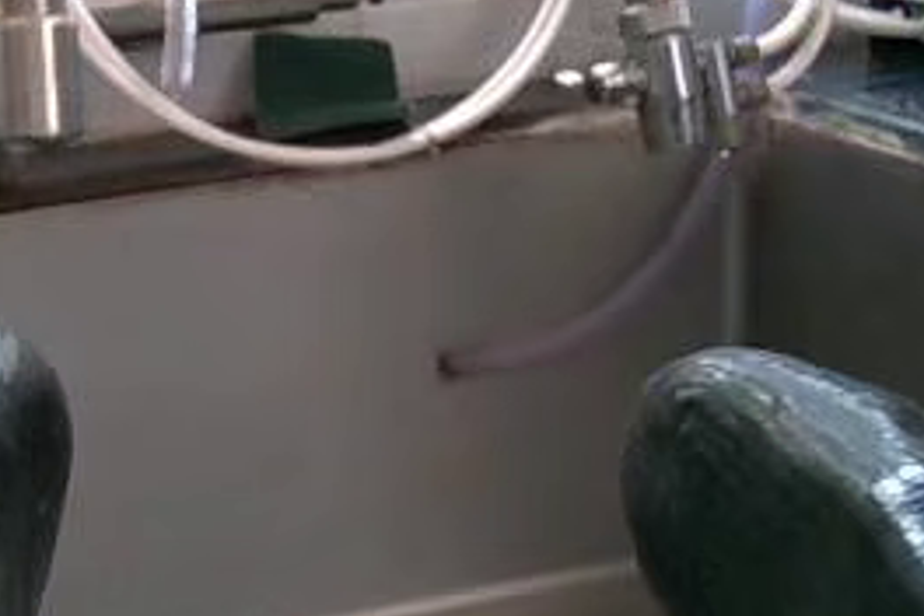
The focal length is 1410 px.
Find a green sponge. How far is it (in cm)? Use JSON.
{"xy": [320, 85], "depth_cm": 61.2}
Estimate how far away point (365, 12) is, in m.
0.63
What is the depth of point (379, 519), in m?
0.63
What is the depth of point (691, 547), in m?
0.10
